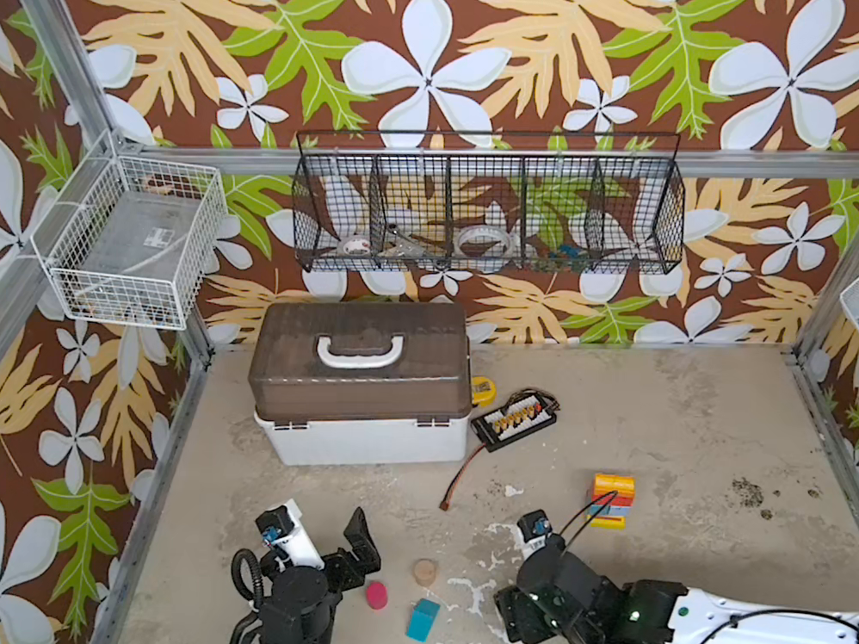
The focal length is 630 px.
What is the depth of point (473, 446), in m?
1.07
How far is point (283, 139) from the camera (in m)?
0.94
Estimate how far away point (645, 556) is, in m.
0.95
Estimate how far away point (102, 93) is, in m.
0.88
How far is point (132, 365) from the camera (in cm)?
104.0
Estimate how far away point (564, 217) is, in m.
1.01
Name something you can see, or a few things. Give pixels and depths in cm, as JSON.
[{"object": "brown lid white toolbox", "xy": [367, 383], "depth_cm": 89.1}, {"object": "white wire basket", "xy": [131, 243], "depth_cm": 86.9}, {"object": "teal triangular block", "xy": [420, 617], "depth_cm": 88.6}, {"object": "black charging board", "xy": [528, 411], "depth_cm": 111.0}, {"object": "red black cable", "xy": [447, 503], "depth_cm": 101.2}]
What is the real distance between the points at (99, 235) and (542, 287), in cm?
70.9
